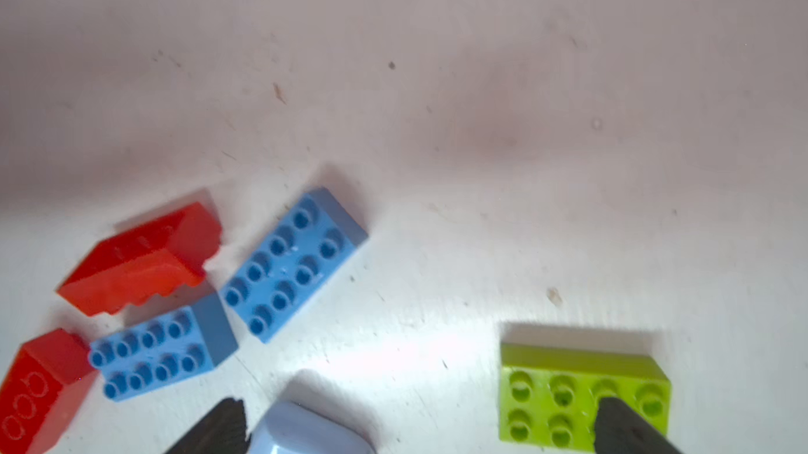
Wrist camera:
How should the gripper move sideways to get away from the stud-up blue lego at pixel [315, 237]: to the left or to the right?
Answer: right
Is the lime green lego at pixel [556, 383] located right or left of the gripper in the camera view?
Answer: right
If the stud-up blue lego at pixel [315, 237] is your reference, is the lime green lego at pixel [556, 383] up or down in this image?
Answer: down
